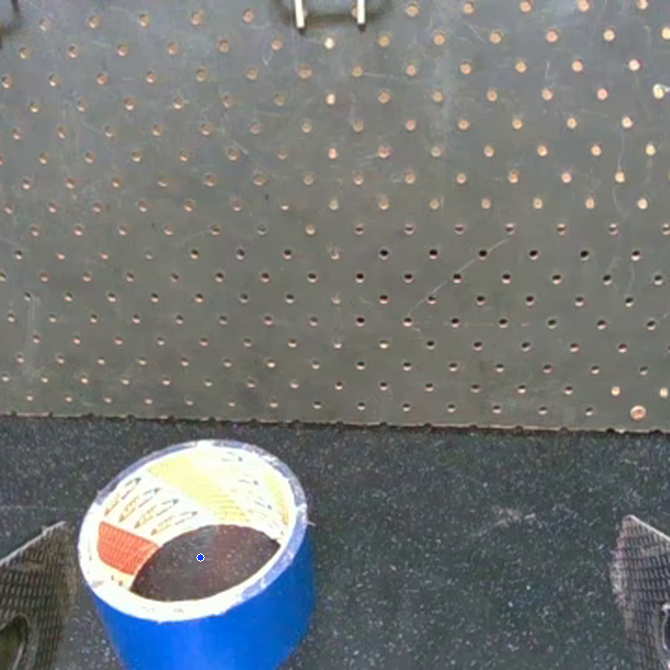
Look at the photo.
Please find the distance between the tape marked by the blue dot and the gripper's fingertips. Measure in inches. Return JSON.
{"result_in": 8.1}
